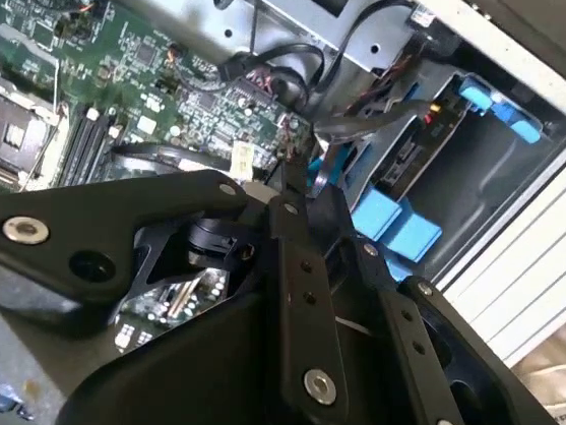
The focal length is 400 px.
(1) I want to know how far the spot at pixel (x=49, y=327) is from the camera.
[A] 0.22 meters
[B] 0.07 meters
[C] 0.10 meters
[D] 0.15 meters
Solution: [B]
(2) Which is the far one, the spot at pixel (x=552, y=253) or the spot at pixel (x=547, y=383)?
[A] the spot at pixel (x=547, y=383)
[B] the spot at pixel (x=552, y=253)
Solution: [A]
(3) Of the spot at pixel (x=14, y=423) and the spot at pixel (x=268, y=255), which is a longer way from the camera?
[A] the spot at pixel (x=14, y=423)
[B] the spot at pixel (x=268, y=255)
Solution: [A]
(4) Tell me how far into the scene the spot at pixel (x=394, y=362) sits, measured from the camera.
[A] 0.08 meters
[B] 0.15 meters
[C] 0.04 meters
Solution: [A]
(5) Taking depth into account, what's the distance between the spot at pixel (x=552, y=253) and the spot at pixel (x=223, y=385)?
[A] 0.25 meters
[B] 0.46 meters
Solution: [B]
